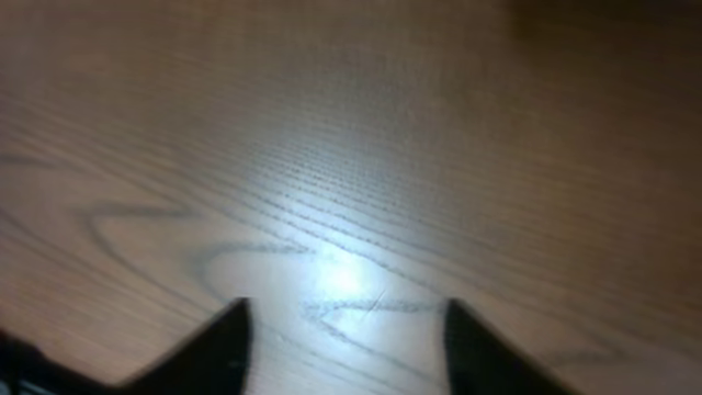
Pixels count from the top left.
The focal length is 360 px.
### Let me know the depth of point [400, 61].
19.0 cm

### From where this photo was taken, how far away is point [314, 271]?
23.9 cm

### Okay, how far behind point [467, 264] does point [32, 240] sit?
7.6 cm

